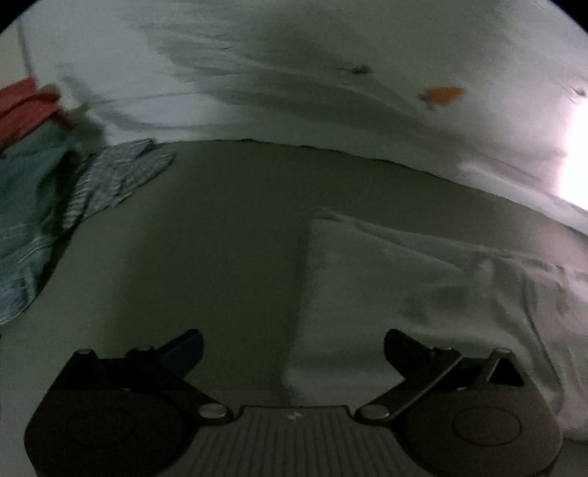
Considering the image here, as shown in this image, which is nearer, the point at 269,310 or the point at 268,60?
the point at 269,310

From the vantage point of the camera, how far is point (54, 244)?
0.272m

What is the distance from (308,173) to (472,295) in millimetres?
267

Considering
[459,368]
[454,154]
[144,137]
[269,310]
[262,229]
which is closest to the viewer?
[459,368]

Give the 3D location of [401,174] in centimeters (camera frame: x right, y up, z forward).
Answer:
(16.6, 13.2, 39.5)

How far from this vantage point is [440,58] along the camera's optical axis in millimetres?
261

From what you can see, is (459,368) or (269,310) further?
(269,310)

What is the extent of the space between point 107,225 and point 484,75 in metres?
0.551

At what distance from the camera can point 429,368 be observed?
0.267 feet

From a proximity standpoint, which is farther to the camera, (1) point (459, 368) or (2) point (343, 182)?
(2) point (343, 182)

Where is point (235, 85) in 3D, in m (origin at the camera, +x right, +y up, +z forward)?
(-0.091, 0.274, 0.369)

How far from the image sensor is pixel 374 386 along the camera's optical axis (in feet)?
0.617

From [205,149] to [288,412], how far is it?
18.03 inches

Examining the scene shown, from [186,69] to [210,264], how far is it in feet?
1.114

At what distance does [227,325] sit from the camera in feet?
0.724

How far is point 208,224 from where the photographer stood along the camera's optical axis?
1.000ft

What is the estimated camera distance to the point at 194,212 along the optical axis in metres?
0.319

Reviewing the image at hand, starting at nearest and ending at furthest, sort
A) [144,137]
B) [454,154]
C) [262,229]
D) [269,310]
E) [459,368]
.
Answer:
[459,368] < [269,310] < [262,229] < [454,154] < [144,137]

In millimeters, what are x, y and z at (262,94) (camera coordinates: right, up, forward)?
(-49, 257, 378)

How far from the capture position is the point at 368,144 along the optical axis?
404 mm

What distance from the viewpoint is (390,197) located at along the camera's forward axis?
35.1 cm

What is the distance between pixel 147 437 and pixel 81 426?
0.061ft

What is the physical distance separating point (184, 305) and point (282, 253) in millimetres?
107
